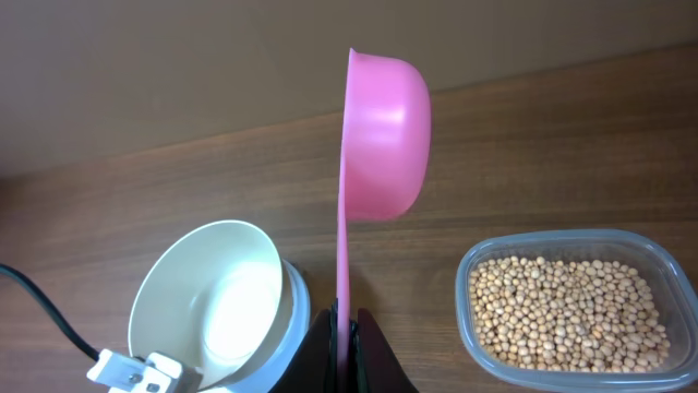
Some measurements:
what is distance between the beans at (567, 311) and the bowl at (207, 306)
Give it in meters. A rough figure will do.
Around 0.36m.
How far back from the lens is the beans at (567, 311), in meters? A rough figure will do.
Around 0.28m.
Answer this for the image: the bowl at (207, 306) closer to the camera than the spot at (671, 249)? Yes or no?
No.
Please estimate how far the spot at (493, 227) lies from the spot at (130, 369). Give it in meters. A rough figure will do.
Around 0.36m.
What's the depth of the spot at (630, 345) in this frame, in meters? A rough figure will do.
Around 0.27m.
